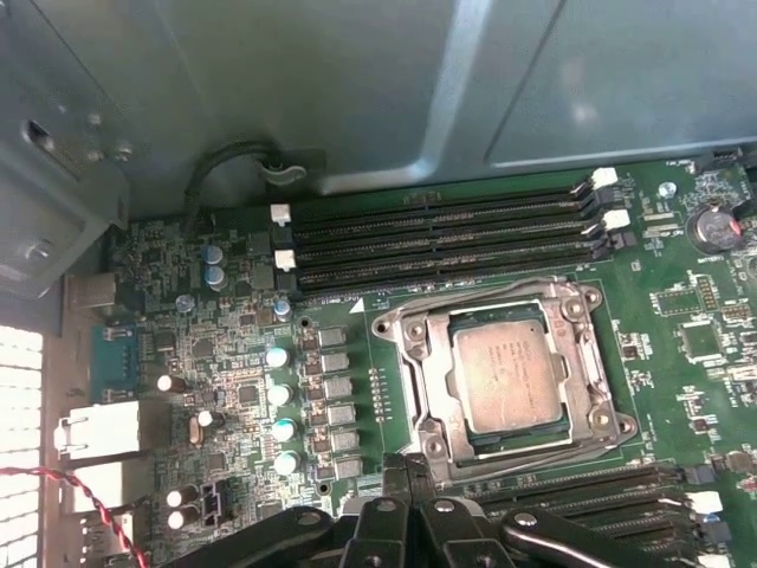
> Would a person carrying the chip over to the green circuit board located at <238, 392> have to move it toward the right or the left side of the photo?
Left.
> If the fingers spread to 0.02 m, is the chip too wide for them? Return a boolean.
True
